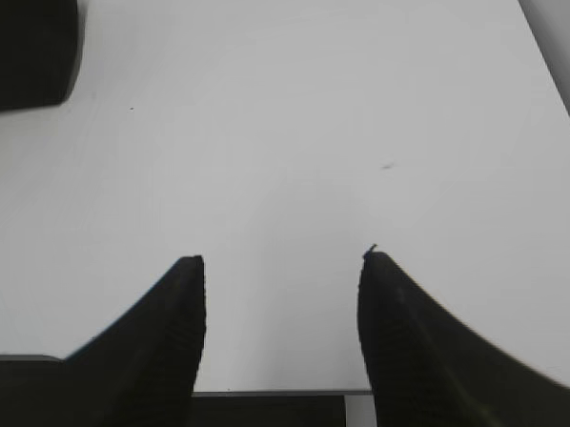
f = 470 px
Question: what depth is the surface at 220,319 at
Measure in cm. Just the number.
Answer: 32

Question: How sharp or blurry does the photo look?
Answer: The photo looks soft and slightly blurry.

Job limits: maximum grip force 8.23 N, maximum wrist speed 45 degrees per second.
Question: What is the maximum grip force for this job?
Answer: 8.23 N

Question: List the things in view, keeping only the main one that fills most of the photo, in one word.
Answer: Tabletop

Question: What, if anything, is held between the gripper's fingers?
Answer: Nothing is held between the gripper's fingers.

